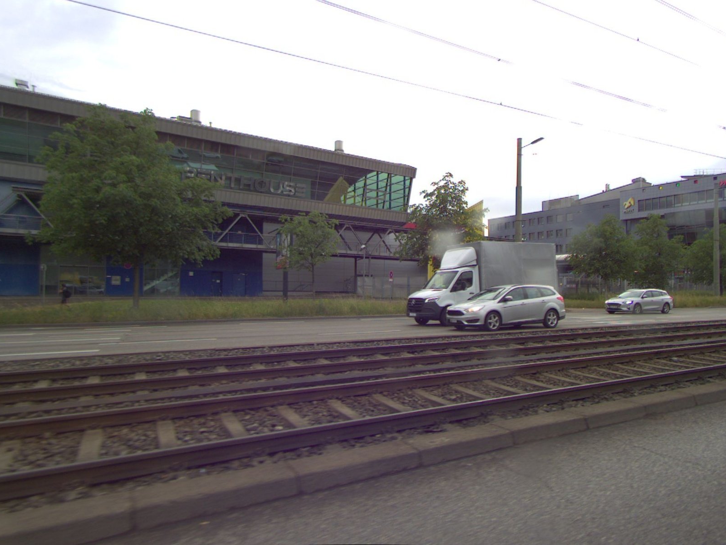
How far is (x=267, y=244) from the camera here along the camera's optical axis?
42.8 meters

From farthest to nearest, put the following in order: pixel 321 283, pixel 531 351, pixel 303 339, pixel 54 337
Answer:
pixel 321 283 > pixel 54 337 > pixel 303 339 > pixel 531 351

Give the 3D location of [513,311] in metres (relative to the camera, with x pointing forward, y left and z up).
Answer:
(14.63, -4.93, -1.24)

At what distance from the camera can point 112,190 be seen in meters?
18.9

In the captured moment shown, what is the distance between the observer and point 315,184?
48210 millimetres

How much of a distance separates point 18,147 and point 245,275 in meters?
20.5

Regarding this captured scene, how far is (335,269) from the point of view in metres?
54.2

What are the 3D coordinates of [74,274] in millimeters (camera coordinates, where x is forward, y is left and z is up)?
(37461, 24147, -175)

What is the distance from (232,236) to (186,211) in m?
23.0

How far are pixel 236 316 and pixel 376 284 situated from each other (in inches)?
951

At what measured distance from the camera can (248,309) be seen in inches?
912

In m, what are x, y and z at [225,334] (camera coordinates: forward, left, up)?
(12.91, 3.98, -1.72)

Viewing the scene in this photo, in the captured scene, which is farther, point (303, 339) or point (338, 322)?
point (338, 322)

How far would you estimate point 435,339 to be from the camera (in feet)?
34.5

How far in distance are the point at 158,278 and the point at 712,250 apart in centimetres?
5321

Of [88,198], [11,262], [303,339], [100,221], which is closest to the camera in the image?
[303,339]

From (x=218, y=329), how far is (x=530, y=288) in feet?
34.9

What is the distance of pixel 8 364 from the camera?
7372 mm

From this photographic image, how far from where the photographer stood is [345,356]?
905 centimetres

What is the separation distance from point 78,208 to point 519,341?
59.8 ft

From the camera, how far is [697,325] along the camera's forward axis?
15406 mm

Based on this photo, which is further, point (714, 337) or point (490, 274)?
point (490, 274)

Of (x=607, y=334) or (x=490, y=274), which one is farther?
(x=490, y=274)
